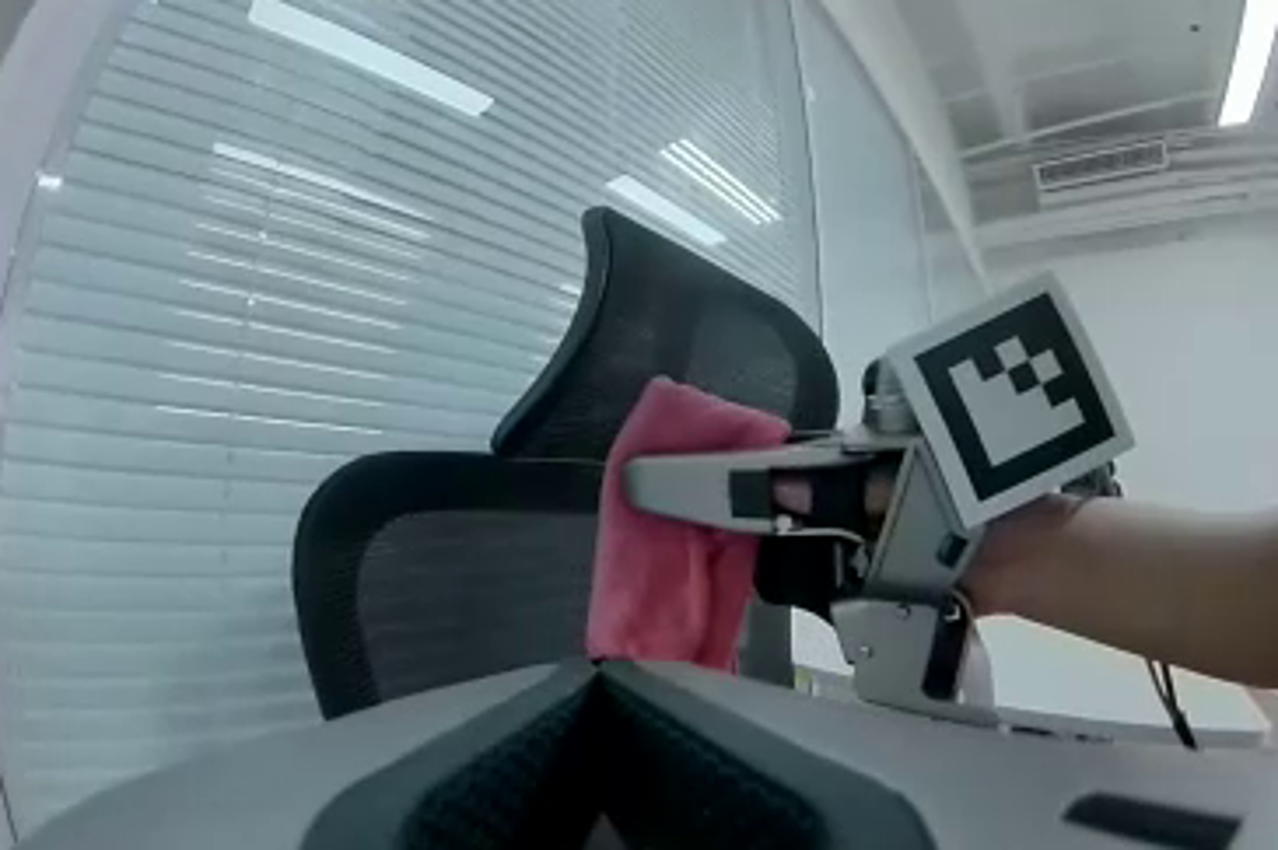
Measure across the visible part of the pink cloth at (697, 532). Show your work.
Real size ≈ 7.3 cm
Edge pixels: (601, 512), (758, 546)
Size in the image = √((758 − 601)² + (546 − 512)²) = 161 px
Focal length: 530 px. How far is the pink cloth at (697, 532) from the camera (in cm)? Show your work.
Depth = focal length × real size / size in the image = 530 × 7.3 / 161 = 24.0 cm
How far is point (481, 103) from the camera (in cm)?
49.2
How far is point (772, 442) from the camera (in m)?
0.221
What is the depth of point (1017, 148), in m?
2.803
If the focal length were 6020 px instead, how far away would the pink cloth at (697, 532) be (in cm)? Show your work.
Depth = focal length × real size / size in the image = 6020 × 7.3 / 161 = 273.0 cm
